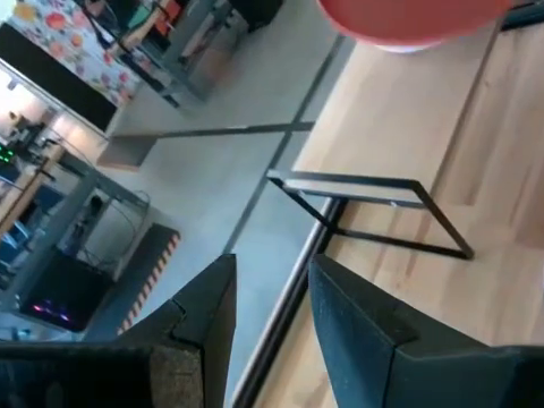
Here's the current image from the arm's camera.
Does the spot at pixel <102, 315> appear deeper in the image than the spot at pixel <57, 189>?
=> nope
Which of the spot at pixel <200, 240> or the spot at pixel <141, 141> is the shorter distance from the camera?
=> the spot at pixel <200, 240>
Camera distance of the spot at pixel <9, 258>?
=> 2.71 meters
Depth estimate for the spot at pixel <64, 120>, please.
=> 4.71 meters
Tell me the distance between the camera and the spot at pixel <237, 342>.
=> 1.74 meters
